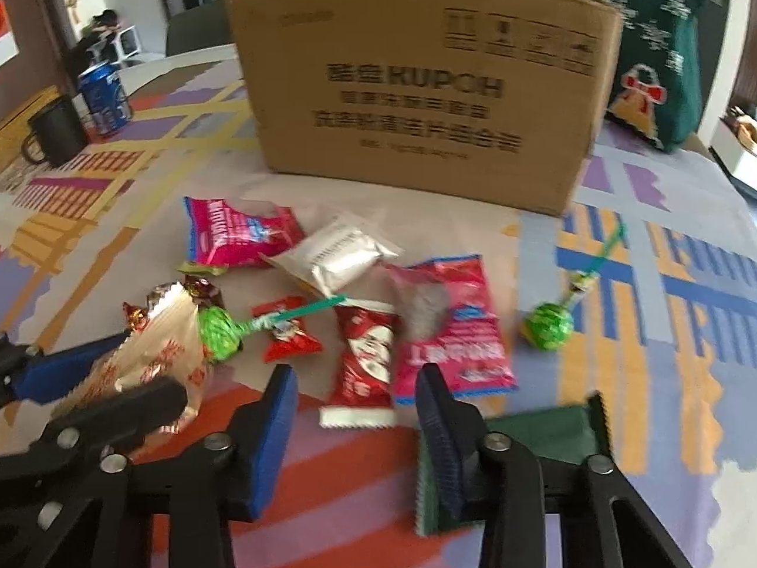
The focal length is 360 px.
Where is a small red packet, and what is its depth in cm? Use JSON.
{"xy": [362, 402], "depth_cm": 14.6}
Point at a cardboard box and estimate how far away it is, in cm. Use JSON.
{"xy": [437, 79], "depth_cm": 17.5}
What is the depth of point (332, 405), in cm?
14.2
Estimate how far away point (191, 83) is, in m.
0.508
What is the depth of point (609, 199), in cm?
23.2
